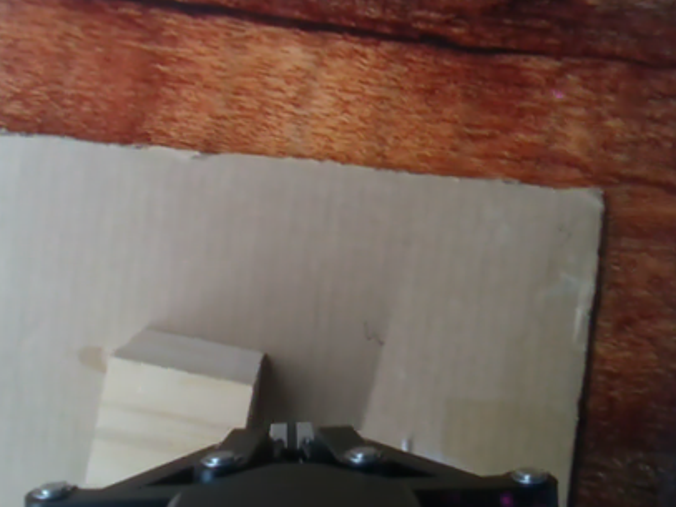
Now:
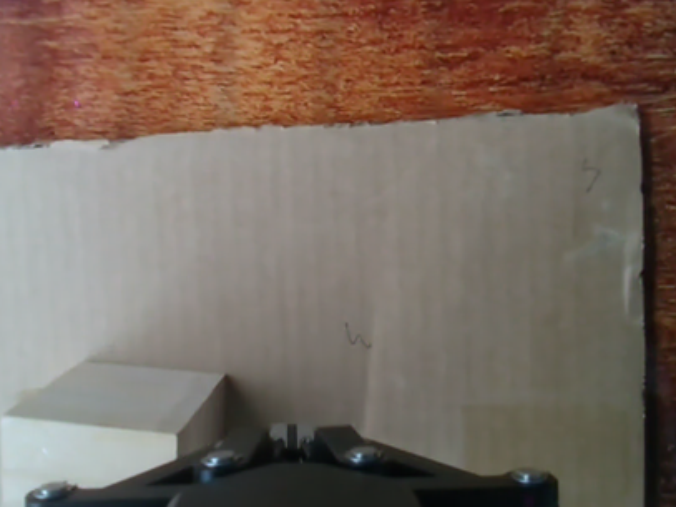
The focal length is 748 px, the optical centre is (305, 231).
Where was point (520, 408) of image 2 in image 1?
[489, 404]
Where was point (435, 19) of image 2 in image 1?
[468, 103]
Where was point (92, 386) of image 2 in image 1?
[165, 346]
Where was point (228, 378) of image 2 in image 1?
[266, 356]
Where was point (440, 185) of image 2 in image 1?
[455, 227]
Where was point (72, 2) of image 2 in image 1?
[187, 39]
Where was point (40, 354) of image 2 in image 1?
[107, 318]
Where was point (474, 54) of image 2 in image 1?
[492, 134]
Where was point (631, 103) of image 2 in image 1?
[599, 189]
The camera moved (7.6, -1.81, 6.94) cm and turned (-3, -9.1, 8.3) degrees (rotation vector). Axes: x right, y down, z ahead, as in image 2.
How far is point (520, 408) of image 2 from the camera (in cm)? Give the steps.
Match in image 1: (489, 404)
Lens distortion: small
Corrected for the turn = (489, 404) rotated by (3, 9.1, -8.3) degrees = (640, 333)
Shift in x = 640 - 520 = 120 px
Pixels from centre = 640 - 305 = 335 px
Depth = (focal length · move right - pixels from centre · move ahead) / shift = (748 · 7.6 - 335 · 6.94) / 120 = (5684.8 - 2324.9) / 120 = 3359.9 / 120 = 28.0 cm
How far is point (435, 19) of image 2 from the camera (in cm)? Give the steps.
Match in image 1: (468, 103)
Lens distortion: small
Corrected for the turn = (468, 103) rotated by (3, 9.1, -8.3) degrees = (575, 23)
Shift in x = 575 - 435 = 140 px
Pixels from centre = 575 - 305 = 270 px
Depth = (focal length · move right - pixels from centre · move ahead) / shift = (748 · 7.6 - 270 · 6.94) / 140 = (5684.8 - 1873.8) / 140 = 3811 / 140 = 27.2 cm
